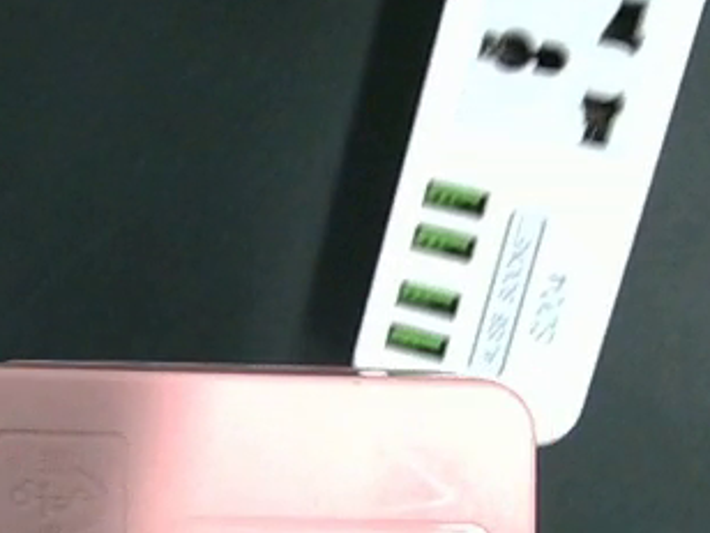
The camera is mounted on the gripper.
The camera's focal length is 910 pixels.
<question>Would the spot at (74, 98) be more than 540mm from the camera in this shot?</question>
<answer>No</answer>
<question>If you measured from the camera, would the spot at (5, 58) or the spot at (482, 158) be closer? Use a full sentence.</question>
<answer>Of the spot at (5, 58) and the spot at (482, 158), the camera is closer to the spot at (482, 158).</answer>
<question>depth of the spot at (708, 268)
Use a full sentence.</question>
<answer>Relative to the camera, the spot at (708, 268) sits at a depth of 223mm.</answer>
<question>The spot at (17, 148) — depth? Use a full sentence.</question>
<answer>In camera coordinates, the spot at (17, 148) has a depth of 233mm.</answer>
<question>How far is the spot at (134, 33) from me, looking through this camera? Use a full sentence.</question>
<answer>The camera depth at the spot at (134, 33) is 229mm.</answer>
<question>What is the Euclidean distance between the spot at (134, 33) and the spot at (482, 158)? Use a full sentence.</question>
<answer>Measured point to point, the spot at (134, 33) and the spot at (482, 158) are 96mm apart.</answer>
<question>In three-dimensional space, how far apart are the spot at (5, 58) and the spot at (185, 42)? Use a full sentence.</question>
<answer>The real-world distance between the spot at (5, 58) and the spot at (185, 42) is approximately 49mm.</answer>
